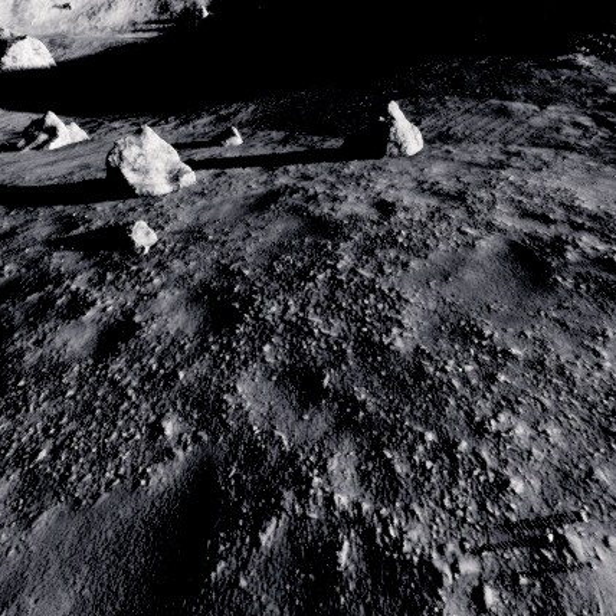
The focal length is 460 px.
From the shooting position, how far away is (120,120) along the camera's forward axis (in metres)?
21.1

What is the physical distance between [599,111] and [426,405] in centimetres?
1223

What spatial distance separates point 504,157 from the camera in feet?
29.2

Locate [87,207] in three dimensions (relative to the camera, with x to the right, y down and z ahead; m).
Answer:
(-3.88, -1.77, 7.90)

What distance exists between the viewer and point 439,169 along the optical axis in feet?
27.8

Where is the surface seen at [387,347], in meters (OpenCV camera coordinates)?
(0.64, 0.31, 3.77)

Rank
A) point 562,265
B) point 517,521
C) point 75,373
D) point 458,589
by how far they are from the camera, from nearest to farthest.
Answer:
1. point 458,589
2. point 517,521
3. point 75,373
4. point 562,265

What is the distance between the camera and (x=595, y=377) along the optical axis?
10.8 feet

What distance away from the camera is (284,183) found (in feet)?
27.1

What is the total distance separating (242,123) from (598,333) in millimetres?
15397

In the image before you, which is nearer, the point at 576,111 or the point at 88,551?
the point at 88,551

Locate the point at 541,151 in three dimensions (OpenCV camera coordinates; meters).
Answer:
(4.57, -3.07, 9.12)

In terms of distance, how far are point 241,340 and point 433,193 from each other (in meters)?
4.43

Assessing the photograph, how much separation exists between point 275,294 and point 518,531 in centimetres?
296

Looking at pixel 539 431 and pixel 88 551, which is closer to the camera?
pixel 88 551

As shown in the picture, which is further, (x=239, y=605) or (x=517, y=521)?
(x=517, y=521)

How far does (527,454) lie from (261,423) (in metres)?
1.67

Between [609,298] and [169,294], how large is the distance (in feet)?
13.8

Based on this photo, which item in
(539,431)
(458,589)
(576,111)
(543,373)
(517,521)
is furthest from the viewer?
(576,111)

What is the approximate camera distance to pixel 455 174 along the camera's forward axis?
8.00 metres

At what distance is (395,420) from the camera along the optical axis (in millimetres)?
3108

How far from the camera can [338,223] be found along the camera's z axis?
20.0 feet

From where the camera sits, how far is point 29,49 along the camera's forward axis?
99.7ft
